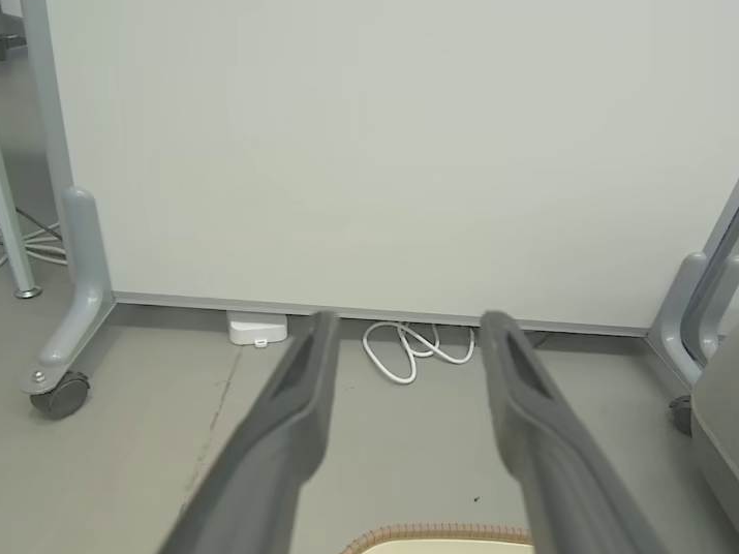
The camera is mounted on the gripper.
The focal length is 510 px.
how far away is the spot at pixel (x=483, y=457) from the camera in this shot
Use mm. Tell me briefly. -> The spot at pixel (x=483, y=457) sits about 687 mm away.
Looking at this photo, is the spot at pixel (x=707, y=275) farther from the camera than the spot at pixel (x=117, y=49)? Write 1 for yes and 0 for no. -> 1
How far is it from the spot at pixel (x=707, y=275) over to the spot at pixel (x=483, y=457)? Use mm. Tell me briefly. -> About 512 mm, straight-line.
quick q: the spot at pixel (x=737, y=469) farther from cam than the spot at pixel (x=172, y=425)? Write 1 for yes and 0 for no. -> 0
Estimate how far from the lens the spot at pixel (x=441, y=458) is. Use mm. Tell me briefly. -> The camera is 683 mm from the spot at pixel (x=441, y=458).
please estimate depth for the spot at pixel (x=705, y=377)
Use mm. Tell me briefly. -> 629 mm.
